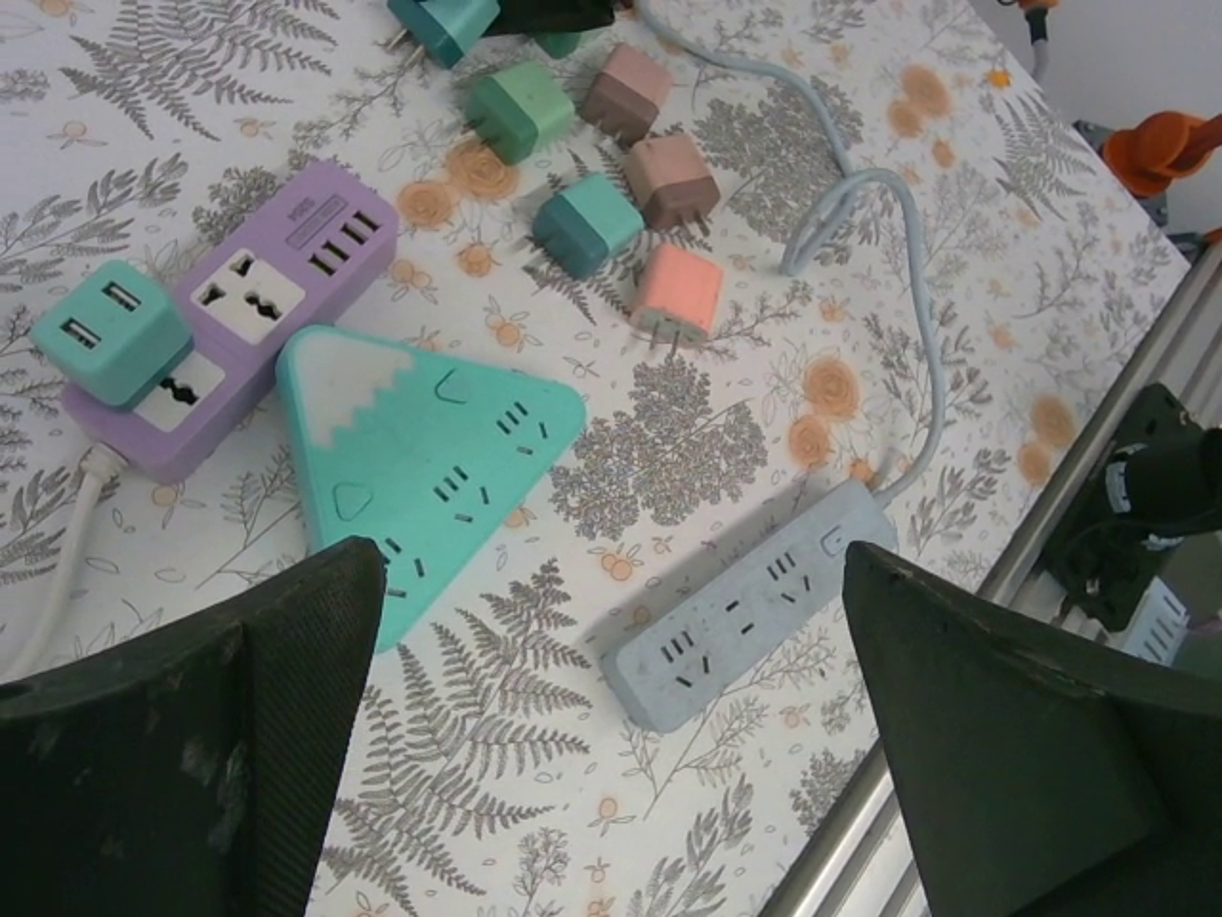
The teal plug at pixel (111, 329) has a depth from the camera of 9.9 inches.
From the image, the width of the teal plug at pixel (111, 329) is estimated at 1.8 inches.
